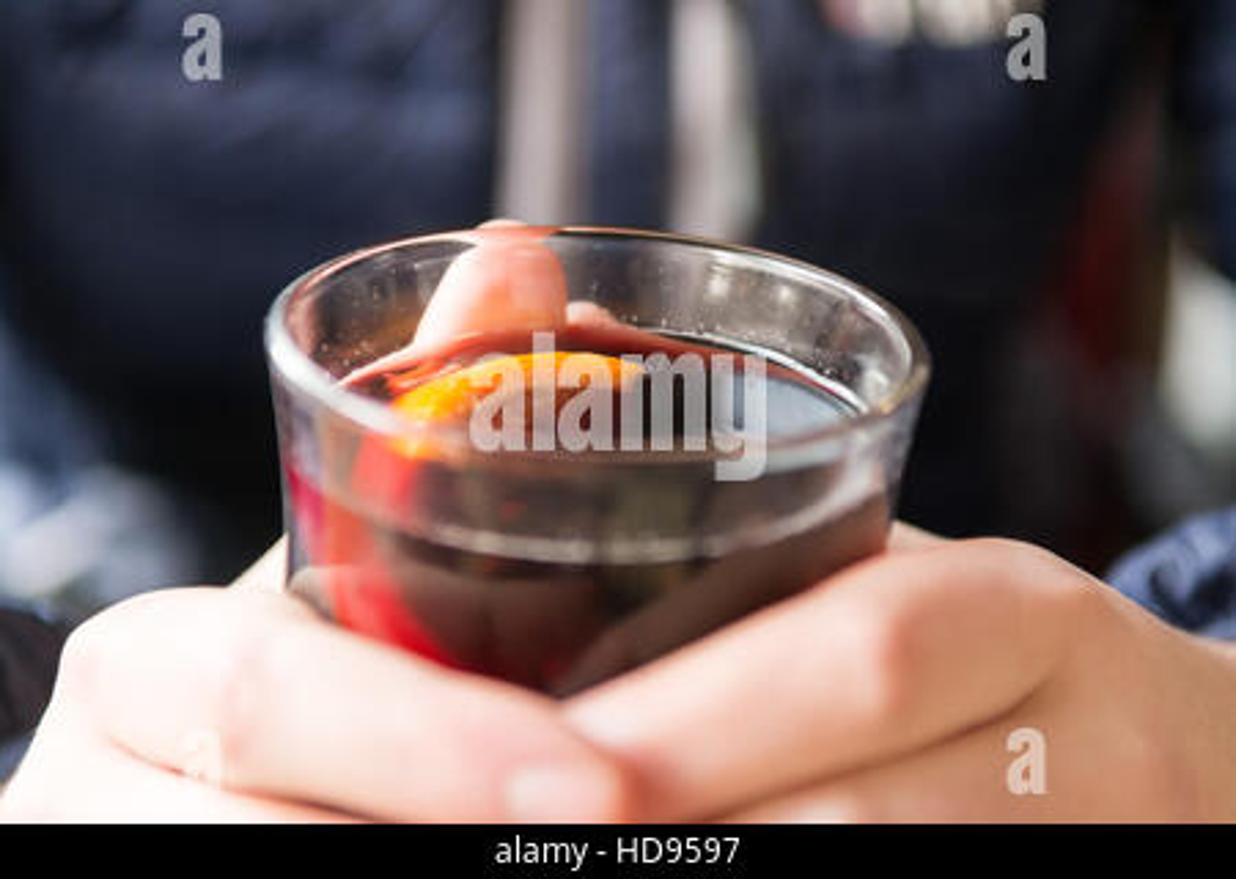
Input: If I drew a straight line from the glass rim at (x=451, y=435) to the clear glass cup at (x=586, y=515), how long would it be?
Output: 0.019 m
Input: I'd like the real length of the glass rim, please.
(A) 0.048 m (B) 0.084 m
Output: B
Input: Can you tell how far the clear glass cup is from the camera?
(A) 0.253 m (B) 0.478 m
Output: A
